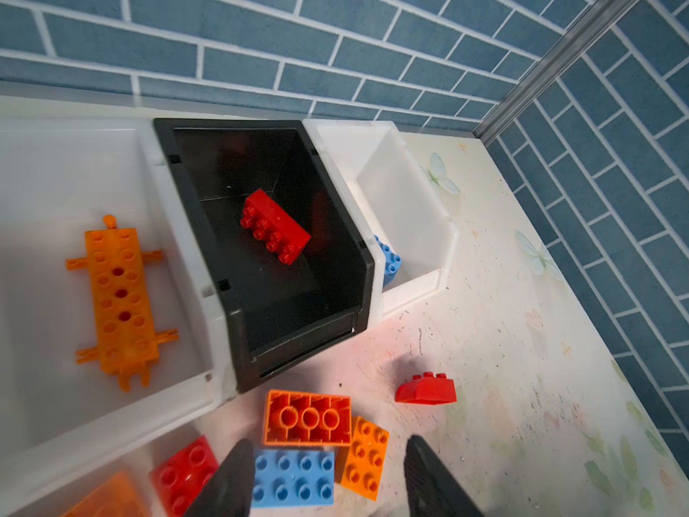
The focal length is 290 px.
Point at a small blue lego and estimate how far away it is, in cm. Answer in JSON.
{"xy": [395, 257], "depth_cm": 31.8}
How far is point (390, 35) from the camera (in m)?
0.366
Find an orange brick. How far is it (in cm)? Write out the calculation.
Pixel: (360, 460)
Opposite edges: (338, 452), (384, 462)
Size in the image = √((384 - 338)² + (462 - 452)²) = 47 px
Actual size ≈ 3.8 cm
Depth = focal length × actual size / size in the image = 290 × 3.8 / 47 = 23.4 cm
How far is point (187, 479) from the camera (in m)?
0.164
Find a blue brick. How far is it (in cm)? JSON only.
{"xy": [647, 289], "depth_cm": 47.7}
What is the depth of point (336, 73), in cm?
38.4
